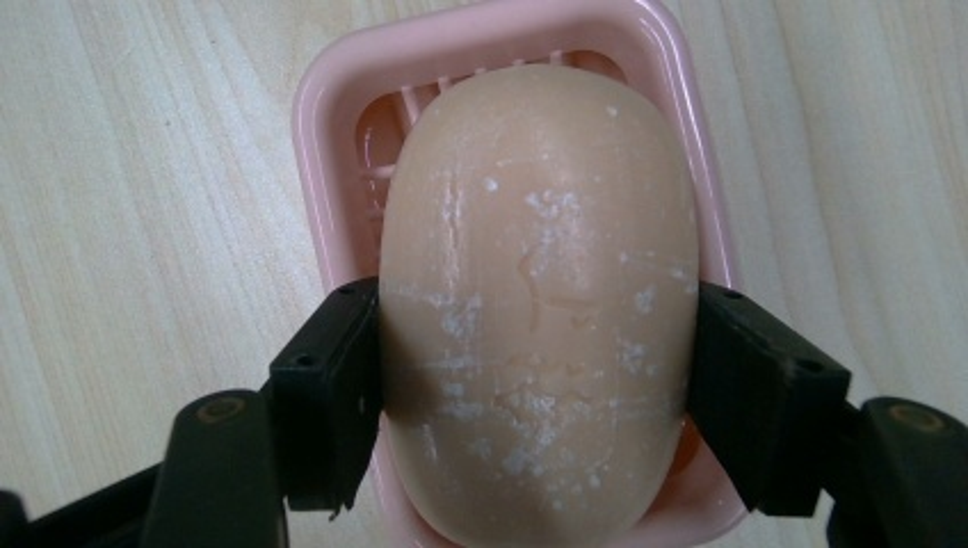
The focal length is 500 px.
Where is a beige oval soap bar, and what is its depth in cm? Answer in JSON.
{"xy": [539, 268], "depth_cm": 7.0}
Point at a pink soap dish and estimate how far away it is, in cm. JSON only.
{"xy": [391, 65], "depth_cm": 10.4}
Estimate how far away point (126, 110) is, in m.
0.138
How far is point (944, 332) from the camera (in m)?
0.134
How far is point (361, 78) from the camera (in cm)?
10.5
